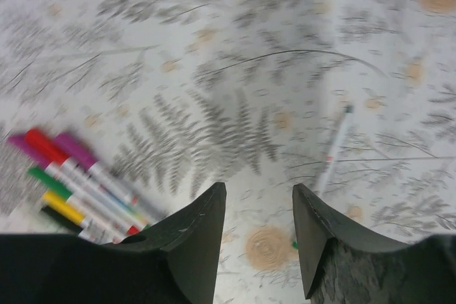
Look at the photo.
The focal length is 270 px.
How far laterally do the gripper fingers have to travel to be aligned with the pen near (x=16, y=139)? (Unit: inches) No need to be exact. Just the number. Use signs: + is left. Answer: +9
How much do the fingers need to go left or right to get in line with the green cap near (x=37, y=172)? (Unit: inches) No need to be exact. Just the number. Positive means left. Answer: +8
how far ahead along the gripper direction is the pen near (x=16, y=139)
(Unit: inches) No need to be exact. Just the number. Answer: 3
Is the gripper going to be short of the green cap near (x=37, y=172) even after moving 1 inch in the direction it points? Return a boolean. Answer: True
